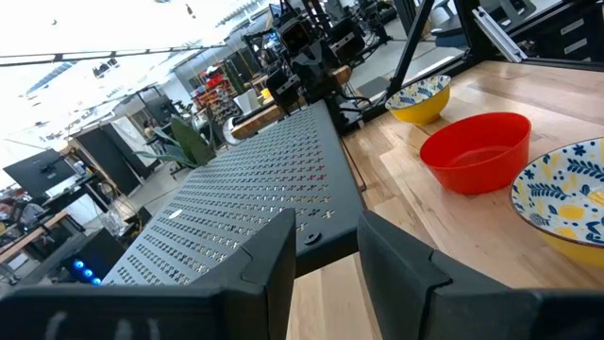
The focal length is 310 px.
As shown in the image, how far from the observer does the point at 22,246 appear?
8.961ft

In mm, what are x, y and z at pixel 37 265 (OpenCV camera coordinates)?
(-2482, 865, 2813)

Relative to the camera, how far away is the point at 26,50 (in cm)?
370.4

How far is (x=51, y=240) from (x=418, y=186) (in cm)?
377.0

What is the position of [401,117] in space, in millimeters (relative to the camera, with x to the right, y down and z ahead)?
(185, -105, 580)

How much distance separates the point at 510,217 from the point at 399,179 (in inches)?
6.76

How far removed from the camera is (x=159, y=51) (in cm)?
424.6

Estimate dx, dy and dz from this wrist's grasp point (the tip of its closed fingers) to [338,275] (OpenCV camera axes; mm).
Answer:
(30, 100, 246)

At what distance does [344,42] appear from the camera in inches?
22.45

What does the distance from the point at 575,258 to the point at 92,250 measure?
142.38 inches

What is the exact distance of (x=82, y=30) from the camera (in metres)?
3.862

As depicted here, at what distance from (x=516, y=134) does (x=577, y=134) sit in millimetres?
58

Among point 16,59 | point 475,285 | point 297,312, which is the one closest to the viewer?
point 475,285

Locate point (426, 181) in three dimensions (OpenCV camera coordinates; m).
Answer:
(0.161, 0.012, 0.401)

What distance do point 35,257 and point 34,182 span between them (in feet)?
2.620

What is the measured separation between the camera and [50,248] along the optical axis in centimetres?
296.3

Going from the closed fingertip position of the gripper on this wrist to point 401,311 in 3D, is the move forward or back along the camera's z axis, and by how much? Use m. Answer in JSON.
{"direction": "back", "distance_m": 0.037}

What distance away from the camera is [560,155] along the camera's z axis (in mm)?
279

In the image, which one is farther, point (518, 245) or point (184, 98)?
point (184, 98)

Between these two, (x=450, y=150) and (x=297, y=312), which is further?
(x=450, y=150)

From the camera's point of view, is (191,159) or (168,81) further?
(168,81)

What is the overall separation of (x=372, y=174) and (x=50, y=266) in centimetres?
349.1

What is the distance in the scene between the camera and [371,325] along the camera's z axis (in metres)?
0.276

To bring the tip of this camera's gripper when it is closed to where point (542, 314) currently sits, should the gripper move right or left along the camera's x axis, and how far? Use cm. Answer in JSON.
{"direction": "right", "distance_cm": 1.9}

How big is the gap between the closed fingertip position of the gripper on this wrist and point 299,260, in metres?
0.045

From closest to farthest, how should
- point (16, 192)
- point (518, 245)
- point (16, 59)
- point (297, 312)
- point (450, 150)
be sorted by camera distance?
point (518, 245) → point (297, 312) → point (450, 150) → point (16, 192) → point (16, 59)

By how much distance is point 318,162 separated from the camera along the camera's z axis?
24.2cm
